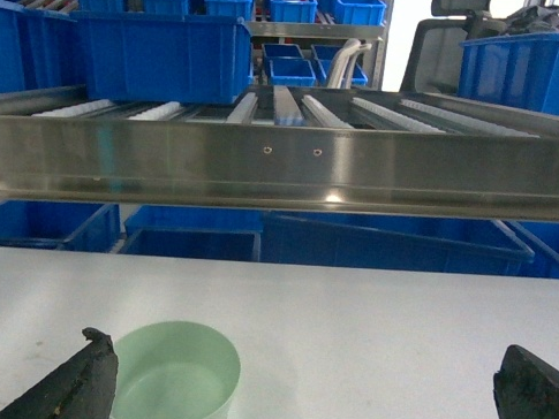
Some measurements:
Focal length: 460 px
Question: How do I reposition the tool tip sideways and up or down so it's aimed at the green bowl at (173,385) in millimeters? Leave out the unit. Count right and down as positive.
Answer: (-100, 248)

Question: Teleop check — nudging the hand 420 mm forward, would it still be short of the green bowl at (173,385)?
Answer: No.

